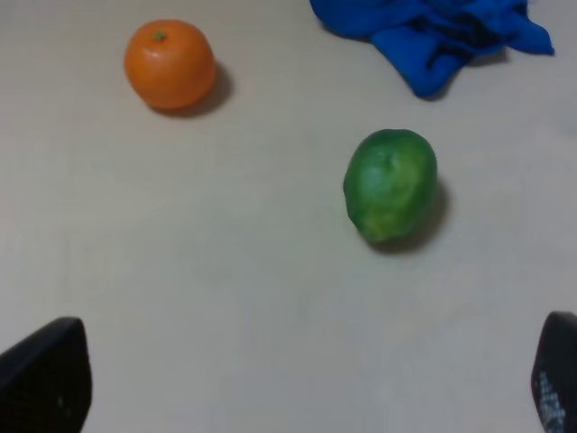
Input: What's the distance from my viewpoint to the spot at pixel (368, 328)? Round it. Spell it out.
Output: thirty-seven centimetres
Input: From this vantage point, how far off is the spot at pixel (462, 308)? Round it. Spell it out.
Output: thirty-eight centimetres
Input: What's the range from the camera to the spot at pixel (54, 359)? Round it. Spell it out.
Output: ten centimetres
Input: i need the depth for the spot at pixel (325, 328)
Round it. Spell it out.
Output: thirty-seven centimetres
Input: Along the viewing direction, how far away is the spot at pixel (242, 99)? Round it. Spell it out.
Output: forty-eight centimetres
